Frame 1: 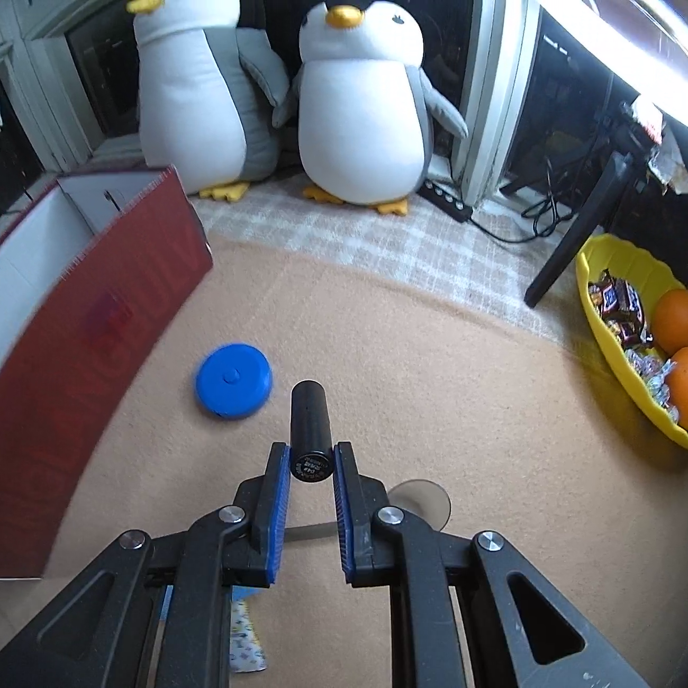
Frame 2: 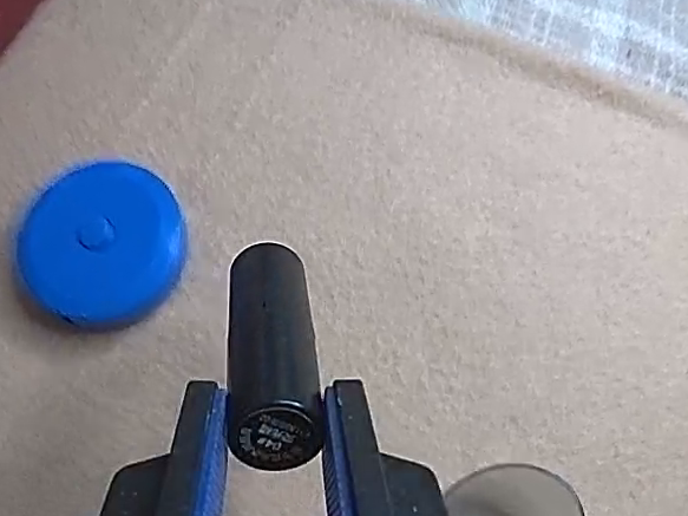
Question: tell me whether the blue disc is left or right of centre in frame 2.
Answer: left

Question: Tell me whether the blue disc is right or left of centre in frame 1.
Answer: left

